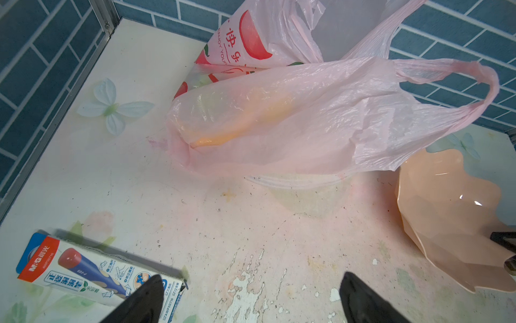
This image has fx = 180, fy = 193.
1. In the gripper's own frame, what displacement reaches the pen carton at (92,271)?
It's 8.0 inches left, 4.7 inches down and 3.6 inches forward in the gripper's frame.
